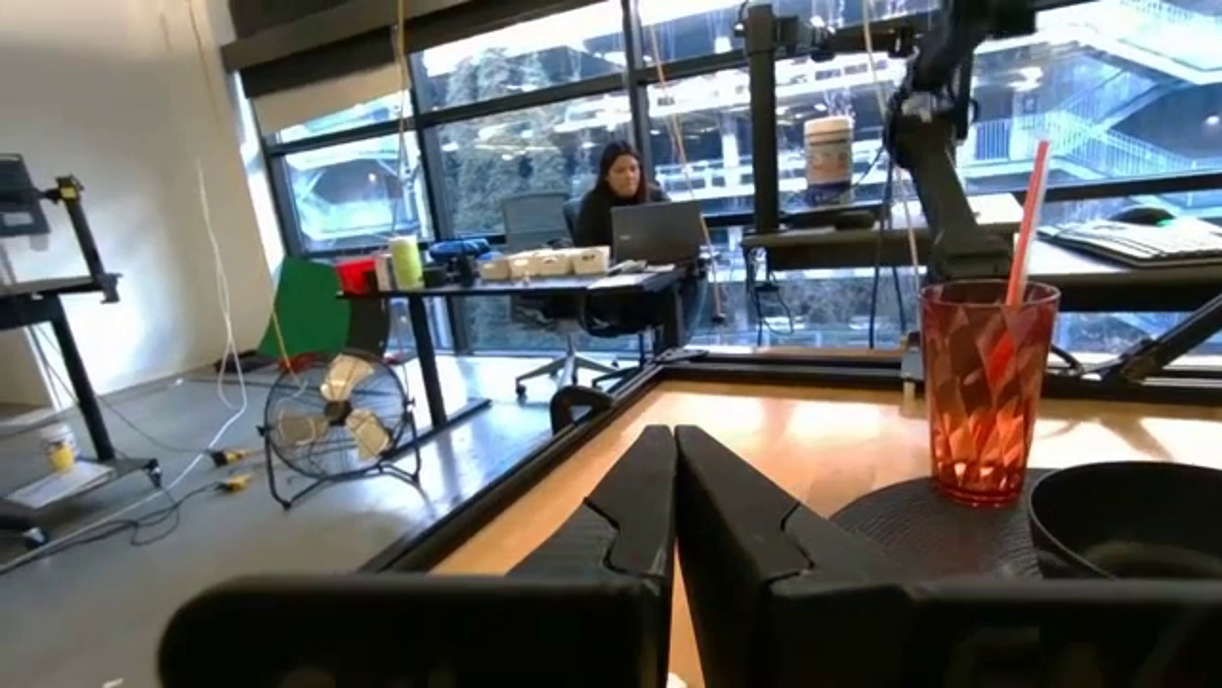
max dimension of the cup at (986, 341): 0.179 meters
